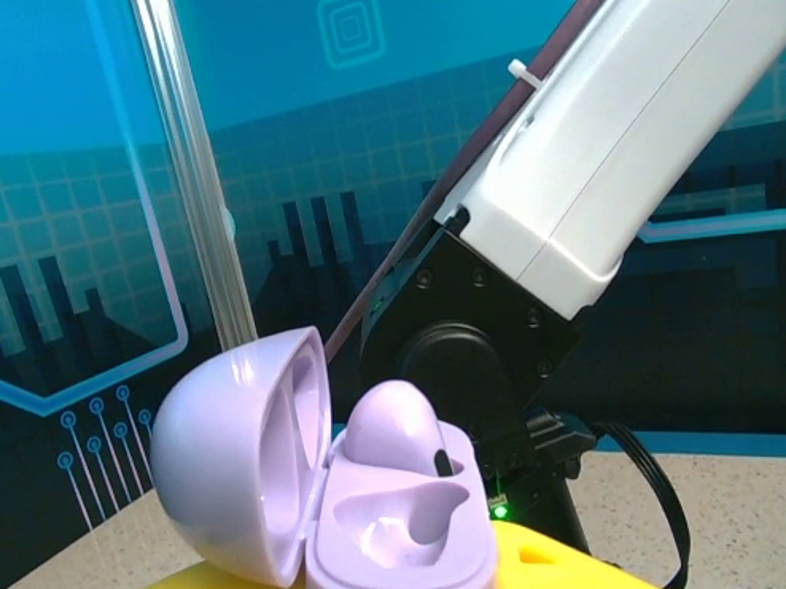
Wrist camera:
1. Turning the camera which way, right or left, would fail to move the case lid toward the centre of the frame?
right
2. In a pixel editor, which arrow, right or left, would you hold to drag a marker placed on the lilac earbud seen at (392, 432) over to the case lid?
left
